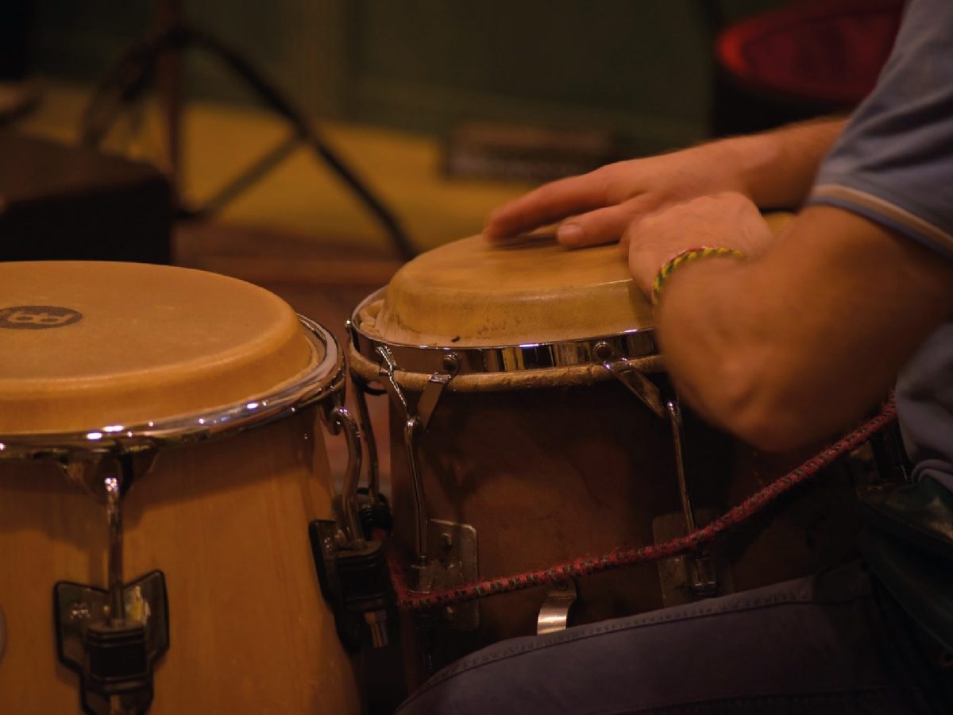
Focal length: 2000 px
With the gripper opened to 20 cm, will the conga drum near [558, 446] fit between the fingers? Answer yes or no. no
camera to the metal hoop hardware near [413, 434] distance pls Close to 133 cm.
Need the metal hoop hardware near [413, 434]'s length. Roughly 16 cm.
